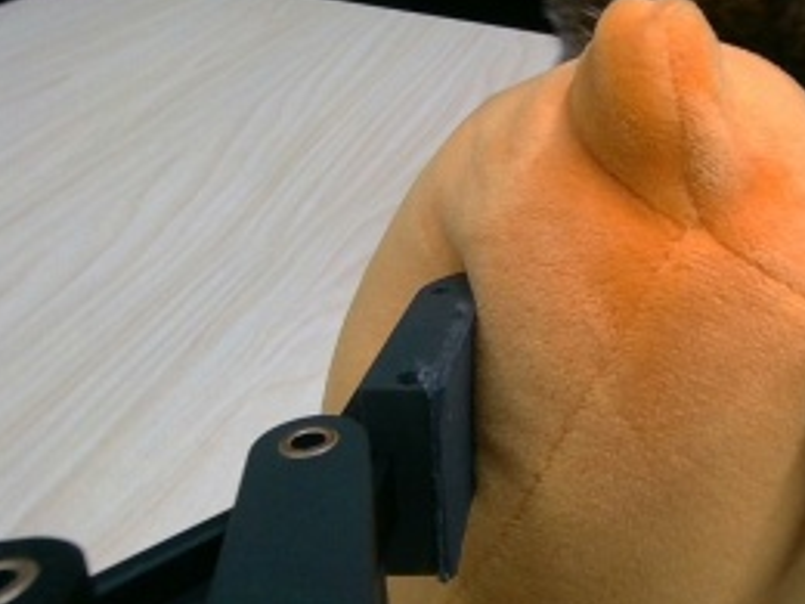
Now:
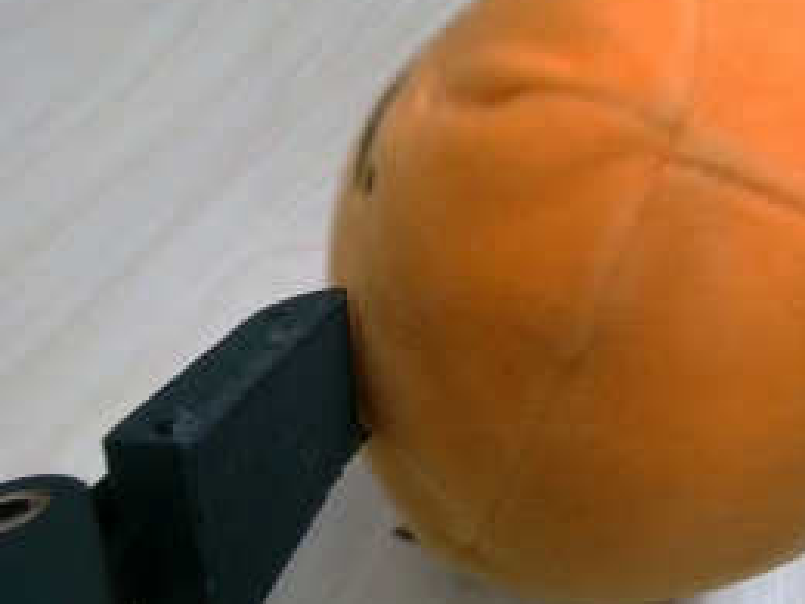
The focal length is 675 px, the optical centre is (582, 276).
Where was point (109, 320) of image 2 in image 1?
[113, 467]
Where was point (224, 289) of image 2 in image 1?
[218, 430]
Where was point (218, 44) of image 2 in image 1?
[225, 195]
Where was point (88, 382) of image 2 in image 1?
[89, 530]
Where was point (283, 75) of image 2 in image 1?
[282, 218]
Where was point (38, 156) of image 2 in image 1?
[61, 314]
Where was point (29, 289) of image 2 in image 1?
[43, 442]
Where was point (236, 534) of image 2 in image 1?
on the gripper
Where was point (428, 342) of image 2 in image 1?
moved
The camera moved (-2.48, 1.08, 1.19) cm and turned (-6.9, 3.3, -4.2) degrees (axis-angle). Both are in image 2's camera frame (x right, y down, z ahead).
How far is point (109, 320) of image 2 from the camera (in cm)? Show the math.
Match in image 1: (113, 467)
Lens distortion: small
Without the rotation = (113, 467) rotated by (6.9, -3.3, 4.2) degrees = (55, 351)
Disparity in x = 55 − 109 = -54 px
Pixels from centre = 55 − 582 = -527 px
Depth = (focal length × move right − pixels from centre × move ahead) / disparity = (675 × (-2.48) − (-527) × 1.19) / (-54) = (-1674 − (-627.13)) / (-54) = -1046.87 / (-54) = 19.4 cm
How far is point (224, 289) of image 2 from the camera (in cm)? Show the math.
Match in image 1: (218, 430)
Lens distortion: small
Without the rotation = (218, 430) rotated by (6.9, -3.3, 4.2) degrees = (166, 321)
Disparity in x = 166 − 224 = -58 px
Pixels from centre = 166 − 582 = -416 px
Depth = (focal length × move right − pixels from centre × move ahead) / disparity = (675 × (-2.48) − (-416) × 1.19) / (-58) = (-1674 − (-495.04)) / (-58) = -1178.96 / (-58) = 20.3 cm
